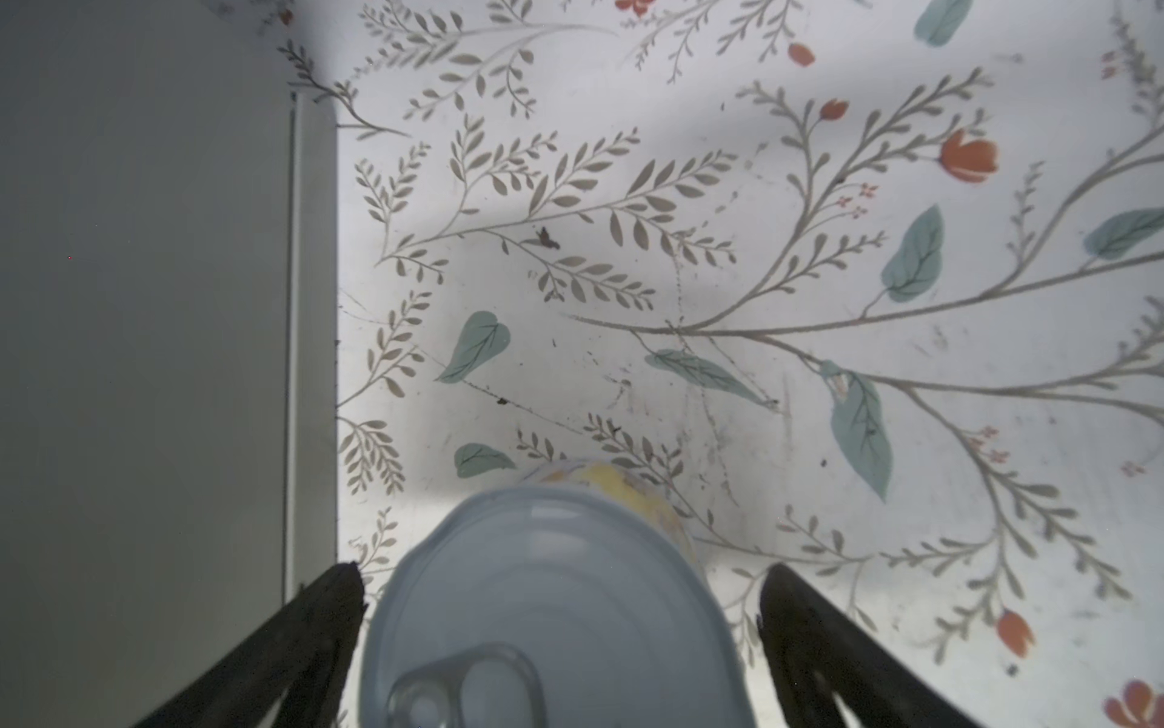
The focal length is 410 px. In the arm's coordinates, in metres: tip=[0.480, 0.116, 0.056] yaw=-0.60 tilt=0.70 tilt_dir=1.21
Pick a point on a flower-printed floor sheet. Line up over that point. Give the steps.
Flower-printed floor sheet: at (753, 249)
Spot straight below the gripper: (556, 587)
Error right in the picture: about 0.061 m
Error up in the picture: about 0.091 m
Picture right, in the arm's axes = (cos(yaw), sin(yaw)) = (cos(-0.60), sin(-0.60)) = (0.825, -0.565)
Picture up, in the arm's axes = (-sin(yaw), cos(yaw)) = (0.565, 0.825)
Move = error right * picture right + error up * picture up = 0.061 * (0.825, -0.565) + 0.091 * (0.565, 0.825) = (0.102, 0.041) m
Target = tip + move = (0.480, 0.116) + (0.102, 0.041) = (0.582, 0.157) m
Length of the move = sqrt(0.102^2 + 0.041^2) = 0.110 m
Already lined up (within 0.02 m)? 0.110 >= 0.02, so no
